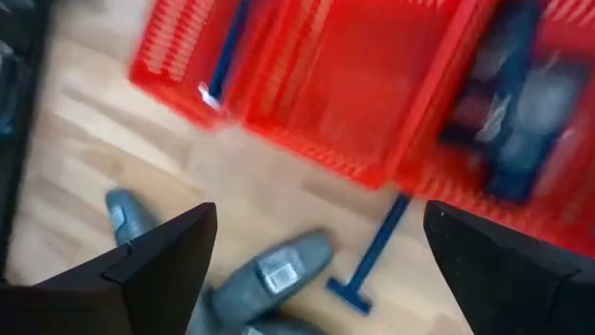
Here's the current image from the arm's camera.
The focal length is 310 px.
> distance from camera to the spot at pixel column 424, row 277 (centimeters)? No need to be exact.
24
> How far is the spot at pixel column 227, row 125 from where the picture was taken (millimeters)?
302
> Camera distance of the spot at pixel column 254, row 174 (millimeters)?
293
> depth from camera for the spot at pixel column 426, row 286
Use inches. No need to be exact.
9
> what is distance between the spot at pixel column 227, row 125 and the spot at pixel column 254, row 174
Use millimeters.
54
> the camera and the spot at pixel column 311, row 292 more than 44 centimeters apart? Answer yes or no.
no
